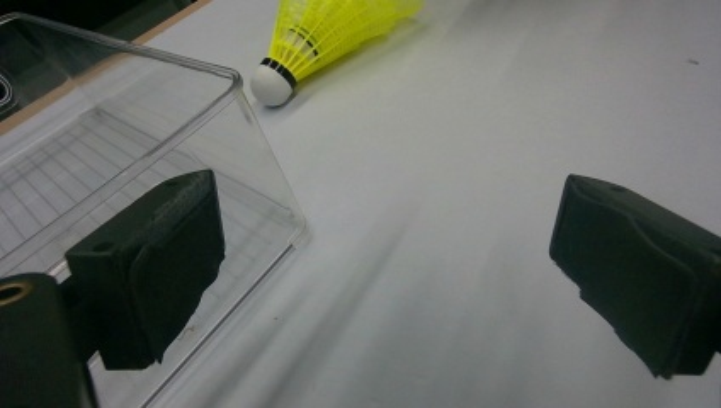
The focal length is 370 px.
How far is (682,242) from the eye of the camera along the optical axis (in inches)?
2.48

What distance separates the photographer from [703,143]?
159mm

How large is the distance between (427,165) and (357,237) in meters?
0.052

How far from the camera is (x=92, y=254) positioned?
0.060 meters

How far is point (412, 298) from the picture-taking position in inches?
5.58

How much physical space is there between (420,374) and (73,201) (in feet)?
0.757

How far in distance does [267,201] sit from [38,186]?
206 mm

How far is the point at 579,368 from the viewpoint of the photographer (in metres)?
0.115

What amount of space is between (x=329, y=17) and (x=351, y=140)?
0.295 feet

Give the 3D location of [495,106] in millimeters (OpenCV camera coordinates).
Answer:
(75, -54, 203)

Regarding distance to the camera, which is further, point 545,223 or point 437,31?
point 437,31

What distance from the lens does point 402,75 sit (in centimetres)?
24.3

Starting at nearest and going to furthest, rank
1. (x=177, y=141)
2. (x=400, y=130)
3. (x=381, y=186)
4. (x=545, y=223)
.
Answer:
(x=177, y=141) < (x=545, y=223) < (x=381, y=186) < (x=400, y=130)

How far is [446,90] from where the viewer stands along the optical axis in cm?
22.2

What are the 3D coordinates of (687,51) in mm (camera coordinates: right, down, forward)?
(177, -82, 198)

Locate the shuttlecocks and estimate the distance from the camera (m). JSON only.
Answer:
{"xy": [323, 34], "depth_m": 0.240}

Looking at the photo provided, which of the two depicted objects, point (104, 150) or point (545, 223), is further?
point (104, 150)

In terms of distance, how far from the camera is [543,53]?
22.6 centimetres
